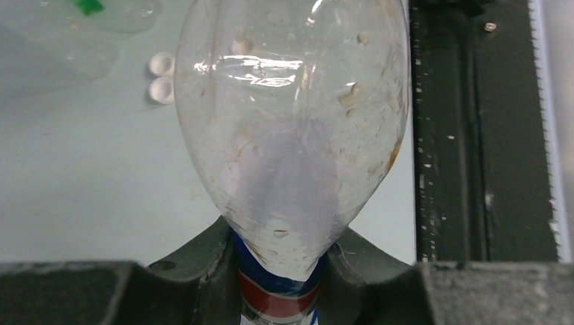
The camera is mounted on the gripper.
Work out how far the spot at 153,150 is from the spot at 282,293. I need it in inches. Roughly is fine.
~14 in.

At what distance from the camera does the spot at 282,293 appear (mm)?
~91 mm.

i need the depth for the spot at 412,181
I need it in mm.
~333 mm.

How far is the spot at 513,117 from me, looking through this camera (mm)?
~324 mm.

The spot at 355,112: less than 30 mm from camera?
No.

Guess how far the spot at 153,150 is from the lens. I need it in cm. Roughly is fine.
~39 cm.

